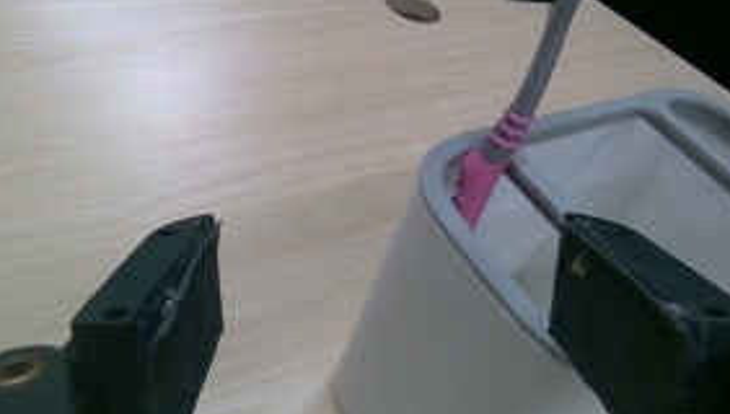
Comparing how far the toothbrush near column 547, row 45 and the point at column 322, row 241 are from the camera, the farther is the point at column 322, row 241.
Comparing how far the point at column 374, row 32 and the point at column 702, row 355 are from the camera, the farther is the point at column 374, row 32.
Comparing how far the point at column 599, row 249 and the point at column 423, row 29 are from the camera, the farther is the point at column 423, row 29.
Comparing how far the point at column 304, row 138 and the point at column 669, row 174 are from the camera, the farther is the point at column 304, row 138.
The estimated distance from the point at column 423, row 29 to the toothbrush near column 547, row 45 is 32.1 cm.
